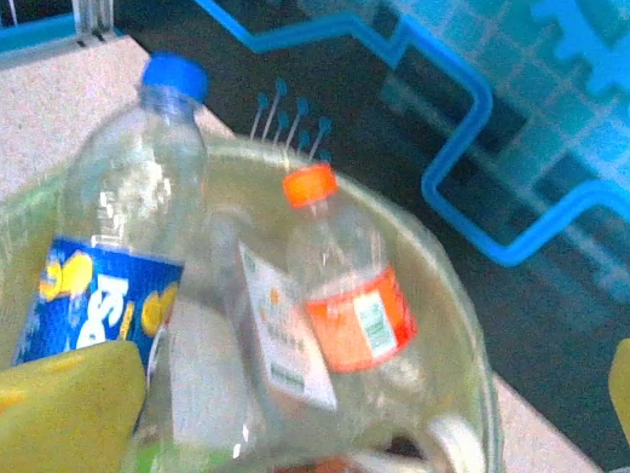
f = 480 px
<question>Determine whether the orange-capped bottle seen at [350, 292] is within 6.9cm of the end-effector fingertips. (Y/N)</question>
<answer>N</answer>
<question>find the forward offset of the blue-capped bottle seen at [107, 255] from the fingertips along the tool axis
(Unit: cm)</question>
<answer>9.3cm</answer>
<question>I'm aiming for the blue-capped bottle seen at [107, 255]: left or right from here?</question>
<answer>left</answer>
